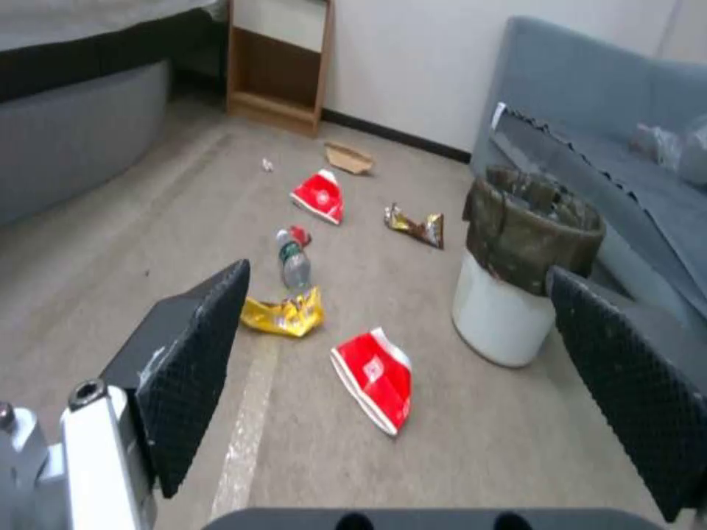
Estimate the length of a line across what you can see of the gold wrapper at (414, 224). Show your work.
True size ≈ 17.8 cm
Endpoints: (384, 218), (442, 231)
Size in pixels = sqrt((442 - 384)^2 + (231 - 218)^2) = 59 px
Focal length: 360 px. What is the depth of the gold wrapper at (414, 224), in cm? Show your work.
Distance = focal length * true size / size in pixels = 360 * 17.8 / 59 = 108.6 cm
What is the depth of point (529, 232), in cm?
63.2
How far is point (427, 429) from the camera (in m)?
0.585
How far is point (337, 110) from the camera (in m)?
1.839
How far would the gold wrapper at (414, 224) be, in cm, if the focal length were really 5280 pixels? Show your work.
Distance = focal length * true size / size in pixels = 5280 * 17.8 / 59 = 1592.9 cm
